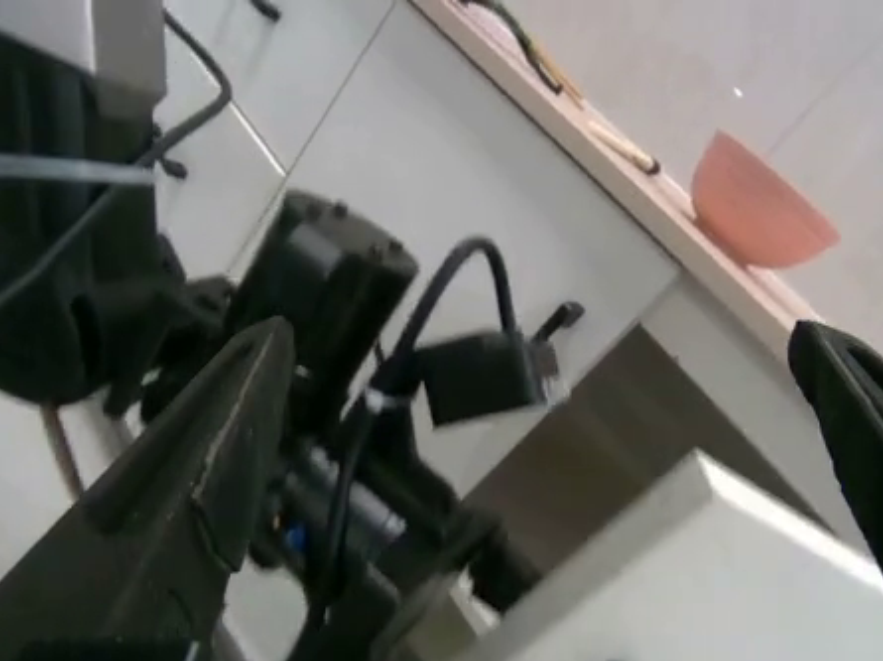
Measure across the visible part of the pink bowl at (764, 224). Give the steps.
Real span ~ 12.2 cm
Edge pixels: (697, 165), (804, 259)
Apparent span = sqrt((804 - 697)**2 + (259 - 165)**2) = 142 px
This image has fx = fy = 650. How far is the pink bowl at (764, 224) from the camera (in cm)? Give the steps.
Depth = focal length * real span / apparent span = 650 * 12.2 / 142 = 55.8 cm
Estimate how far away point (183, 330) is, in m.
0.257
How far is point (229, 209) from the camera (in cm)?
75.6
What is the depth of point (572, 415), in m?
0.535
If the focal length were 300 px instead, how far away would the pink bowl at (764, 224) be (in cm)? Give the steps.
Depth = focal length * real span / apparent span = 300 * 12.2 / 142 = 25.8 cm
